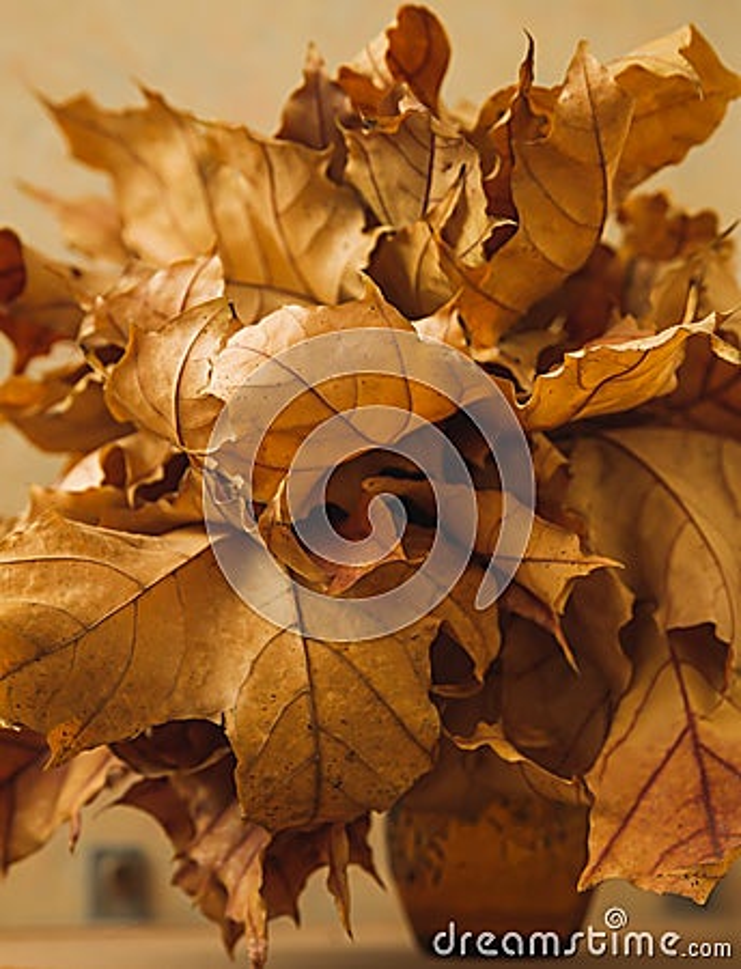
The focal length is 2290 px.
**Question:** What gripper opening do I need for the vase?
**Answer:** Roughly 0.089 meters.

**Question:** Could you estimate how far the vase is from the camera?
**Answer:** Roughly 1.097 meters.

